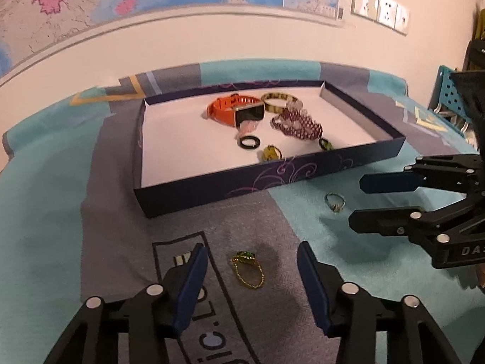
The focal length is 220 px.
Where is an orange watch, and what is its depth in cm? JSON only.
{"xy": [236, 109], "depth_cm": 23.6}
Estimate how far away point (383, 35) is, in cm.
39.3
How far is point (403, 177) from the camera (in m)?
0.156
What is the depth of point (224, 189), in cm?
16.8
